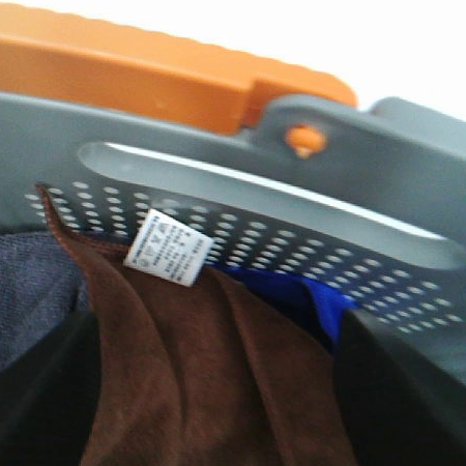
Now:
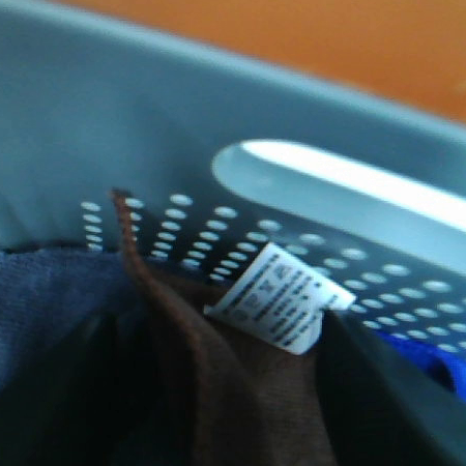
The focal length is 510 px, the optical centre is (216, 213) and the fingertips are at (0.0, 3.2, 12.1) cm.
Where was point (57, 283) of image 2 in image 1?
[22, 254]
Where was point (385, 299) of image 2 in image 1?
[246, 242]
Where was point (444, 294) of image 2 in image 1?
[267, 231]
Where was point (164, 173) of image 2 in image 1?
[58, 169]
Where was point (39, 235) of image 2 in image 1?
[8, 222]
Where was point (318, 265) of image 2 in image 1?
[191, 222]
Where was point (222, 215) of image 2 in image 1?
[111, 193]
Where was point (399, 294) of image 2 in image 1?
[248, 236]
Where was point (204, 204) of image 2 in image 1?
[95, 186]
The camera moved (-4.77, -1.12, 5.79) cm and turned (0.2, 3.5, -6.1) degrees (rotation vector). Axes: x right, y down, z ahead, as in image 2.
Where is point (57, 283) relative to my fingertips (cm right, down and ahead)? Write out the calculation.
Same point in image 1: (22, 254)
Lens distortion: small
With the camera's turn undone = (22, 254) rotated by (-0.2, -3.5, 6.1) degrees = (-18, 234)
Disparity in x = -18 − 57 = -75 px
Pixels from centre = -18 − 216 = -234 px
Depth = (focal length × move right − pixels from centre × move ahead) / disparity = (510 × (-4.77) − (-234) × 5.79) / (-75) = (-2432.7 − (-1354.86)) / (-75) = -1077.84 / (-75) = 14.4 cm
Right of the camera = (x − centre x) × depth / focal length = (57 − 216) × 14.4 / 510 = -4.5 cm
Down from the camera = (y − centre y) × depth / focal length = (283 − 213) × 14.4 / 510 = 2.0 cm
From the fingertips = (right, down, depth) − fingertips = (-4.5, 2.0, 14.4) − (0.0, 3.2, 12.1) = (-4.5, -1.2, 2.3) cm
Between the fingers? no
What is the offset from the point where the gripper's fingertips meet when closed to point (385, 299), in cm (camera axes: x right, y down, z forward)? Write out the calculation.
Same point in image 1: (246, 242)
Lens distortion: small
With the camera's turn undone = (246, 242) rotated by (-0.2, -3.5, 6.1) degrees = (212, 245)
Disparity in x = 212 − 385 = -173 px
Pixels from centre = 212 − 216 = -4 px
Depth = (focal length × move right − pixels from centre × move ahead) / disparity = (510 × (-4.77) − (-4) × 5.79) / (-173) = (-2432.7 − (-23.16)) / (-173) = -2409.54 / (-173) = 13.9 cm
Right of the camera = (x − centre x) × depth / focal length = (385 − 216) × 13.9 / 510 = 4.6 cm
Down from the camera = (y − centre y) × depth / focal length = (299 − 213) × 13.9 / 510 = 2.3 cm
From the fingertips = (right, down, depth) − fingertips = (4.6, 2.3, 13.9) − (0.0, 3.2, 12.1) = (4.6, -0.9, 1.8) cm
Between the fingers? no
